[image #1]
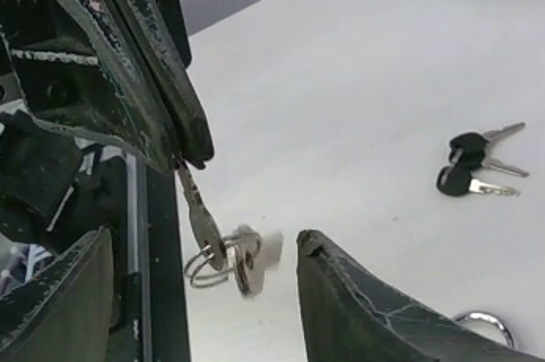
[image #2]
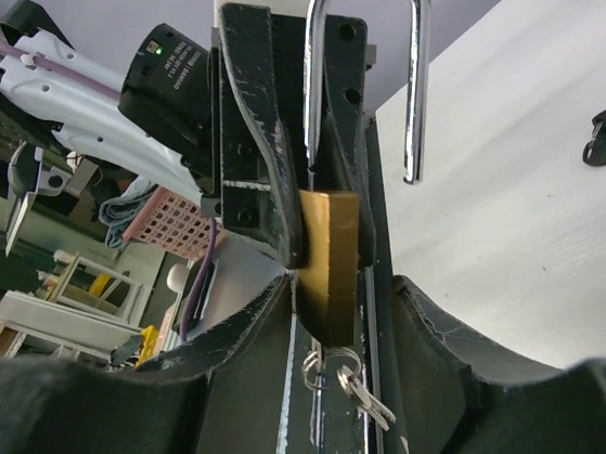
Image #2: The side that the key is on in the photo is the right.
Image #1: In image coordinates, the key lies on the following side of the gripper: right.
